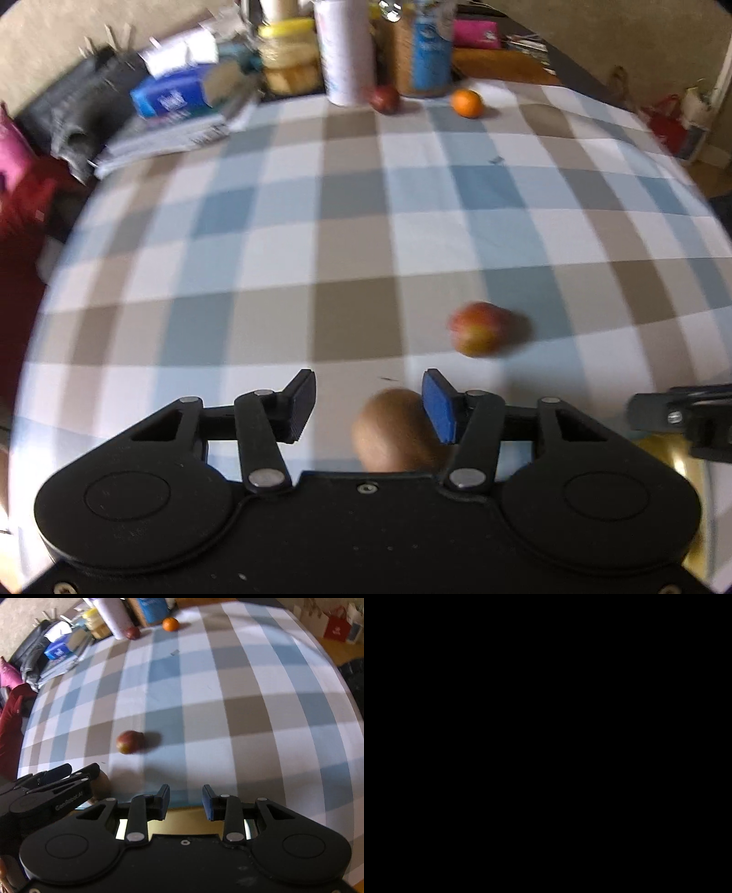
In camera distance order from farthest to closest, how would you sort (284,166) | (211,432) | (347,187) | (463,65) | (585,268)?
(463,65), (284,166), (347,187), (585,268), (211,432)

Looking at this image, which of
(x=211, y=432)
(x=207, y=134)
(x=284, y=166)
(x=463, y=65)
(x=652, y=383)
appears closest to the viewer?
(x=211, y=432)

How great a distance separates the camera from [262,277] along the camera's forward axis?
268 millimetres

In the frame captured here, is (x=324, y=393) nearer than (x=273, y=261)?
Yes

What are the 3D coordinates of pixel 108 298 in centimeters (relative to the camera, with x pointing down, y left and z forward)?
(0.0, 26.5, 27.3)

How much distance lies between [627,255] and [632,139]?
0.27m

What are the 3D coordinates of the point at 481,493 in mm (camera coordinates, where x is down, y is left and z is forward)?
(38, -22, 56)

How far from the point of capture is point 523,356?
8.56 inches

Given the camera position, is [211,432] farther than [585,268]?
No

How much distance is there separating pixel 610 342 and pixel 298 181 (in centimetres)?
32.0

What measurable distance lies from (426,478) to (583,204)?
13.13 inches

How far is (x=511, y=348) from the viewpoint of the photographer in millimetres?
222

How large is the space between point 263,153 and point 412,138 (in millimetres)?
172

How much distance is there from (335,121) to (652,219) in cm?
39.6

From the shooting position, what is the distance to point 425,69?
0.36 meters

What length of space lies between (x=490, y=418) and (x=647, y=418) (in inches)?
4.30

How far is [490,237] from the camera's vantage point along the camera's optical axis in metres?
0.27

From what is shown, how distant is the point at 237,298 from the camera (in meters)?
0.26

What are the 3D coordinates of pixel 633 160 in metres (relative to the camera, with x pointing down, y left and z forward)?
(-0.183, -0.353, 0.325)

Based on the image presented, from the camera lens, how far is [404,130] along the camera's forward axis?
361mm

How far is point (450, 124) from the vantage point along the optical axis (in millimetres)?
365

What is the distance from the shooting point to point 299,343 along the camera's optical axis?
23.6 centimetres

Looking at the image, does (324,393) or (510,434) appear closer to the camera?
(510,434)
